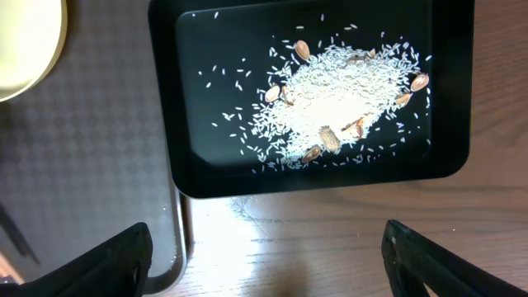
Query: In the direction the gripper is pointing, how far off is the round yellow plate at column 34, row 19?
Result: I'd say 21.0 cm.
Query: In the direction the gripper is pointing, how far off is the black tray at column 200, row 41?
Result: I'd say 20.9 cm.
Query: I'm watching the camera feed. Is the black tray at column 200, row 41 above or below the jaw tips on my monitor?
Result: In the image, the black tray at column 200, row 41 is above the jaw tips.
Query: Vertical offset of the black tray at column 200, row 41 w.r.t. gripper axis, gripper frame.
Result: 5.7 cm up in the tool frame.
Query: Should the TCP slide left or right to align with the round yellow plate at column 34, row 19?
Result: left
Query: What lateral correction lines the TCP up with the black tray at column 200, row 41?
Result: Probably 6.1 cm to the left.
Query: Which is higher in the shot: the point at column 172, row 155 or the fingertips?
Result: In the shot, the point at column 172, row 155 appears higher than the fingertips.
